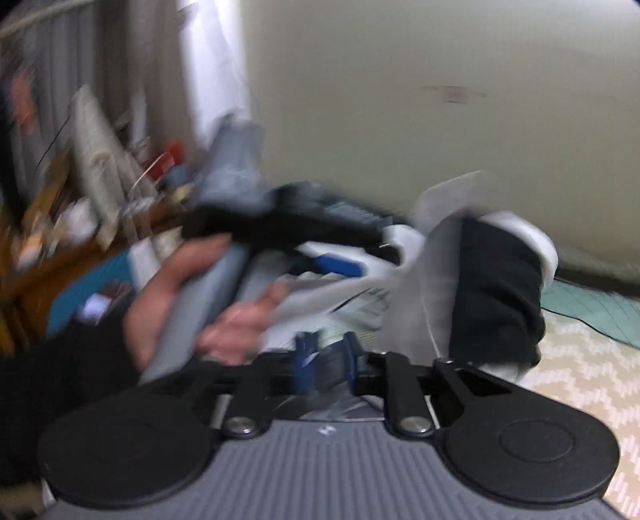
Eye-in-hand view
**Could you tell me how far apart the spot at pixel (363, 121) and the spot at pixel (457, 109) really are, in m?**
around 0.166 metres

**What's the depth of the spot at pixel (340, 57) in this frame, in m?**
around 0.406 metres

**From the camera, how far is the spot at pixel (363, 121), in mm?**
around 440 millimetres

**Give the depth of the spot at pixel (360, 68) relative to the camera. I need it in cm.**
around 39.3 centimetres

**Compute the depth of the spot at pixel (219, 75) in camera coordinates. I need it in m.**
around 0.592 metres

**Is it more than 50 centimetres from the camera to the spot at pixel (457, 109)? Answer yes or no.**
no

